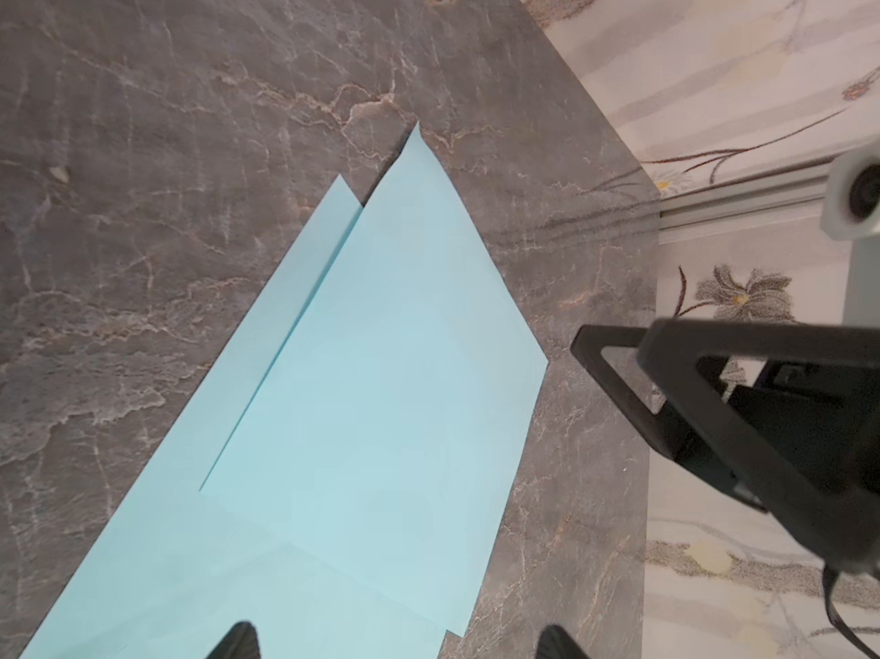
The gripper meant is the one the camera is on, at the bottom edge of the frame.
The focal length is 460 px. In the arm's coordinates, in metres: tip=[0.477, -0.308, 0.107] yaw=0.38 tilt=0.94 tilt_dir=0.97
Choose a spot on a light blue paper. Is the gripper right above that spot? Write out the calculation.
Light blue paper: pixel (368, 460)
Where the gripper would land: (192, 553)
Error right in the picture: about 0.081 m
Error up in the picture: about 0.020 m
Picture right, in the arm's axes = (cos(yaw), sin(yaw)) = (cos(0.38), sin(0.38)) = (0.929, 0.371)
Picture up, in the arm's axes = (-sin(yaw), cos(yaw)) = (-0.371, 0.929)
Move = error right * picture right + error up * picture up = 0.081 * (0.929, 0.371) + 0.020 * (-0.371, 0.929) = (0.068, 0.049) m
Goal = tip + move = (0.477, -0.308) + (0.068, 0.049) = (0.545, -0.259) m
Distance to move = sqrt(0.068^2 + 0.049^2) = 0.084 m
Lined up (within 0.02 m)? 0.084 >= 0.02, so no
